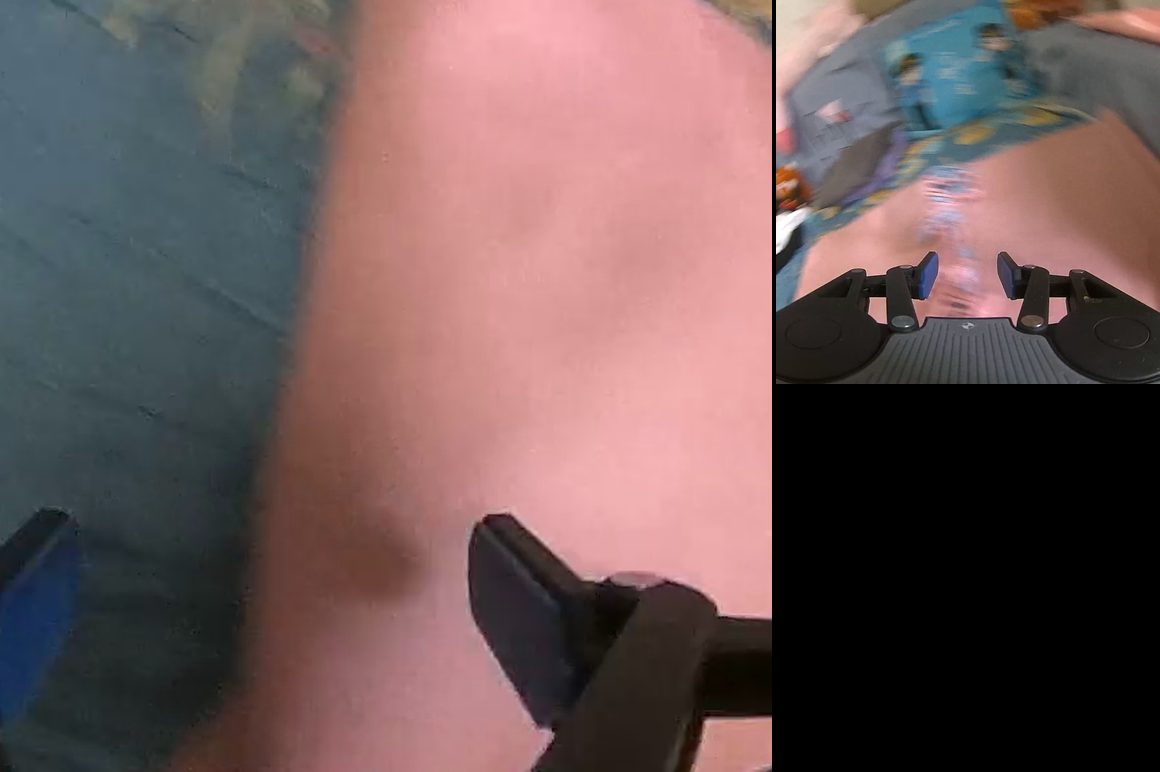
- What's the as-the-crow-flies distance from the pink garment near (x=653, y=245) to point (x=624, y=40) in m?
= 0.07
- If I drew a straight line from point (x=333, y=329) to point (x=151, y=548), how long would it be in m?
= 0.06
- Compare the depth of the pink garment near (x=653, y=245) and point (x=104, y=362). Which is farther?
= pink garment near (x=653, y=245)
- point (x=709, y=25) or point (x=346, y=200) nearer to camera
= point (x=346, y=200)
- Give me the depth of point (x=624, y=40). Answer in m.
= 0.28
